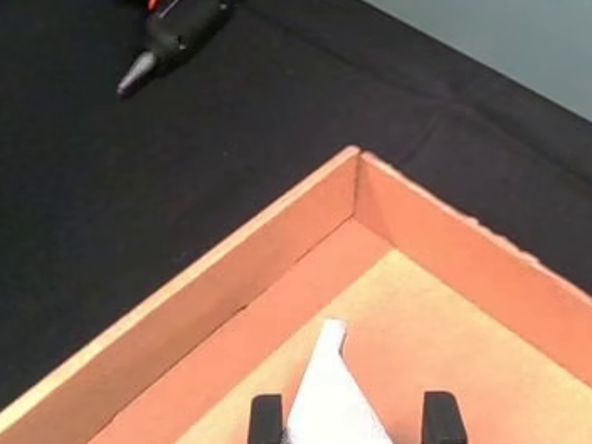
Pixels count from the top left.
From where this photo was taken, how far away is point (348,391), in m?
approx. 0.158 metres
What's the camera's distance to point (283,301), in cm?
approx. 26.4 centimetres
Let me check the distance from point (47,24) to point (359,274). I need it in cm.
approx. 24.5 centimetres
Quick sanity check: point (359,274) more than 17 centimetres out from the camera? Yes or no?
yes
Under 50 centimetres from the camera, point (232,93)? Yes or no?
yes
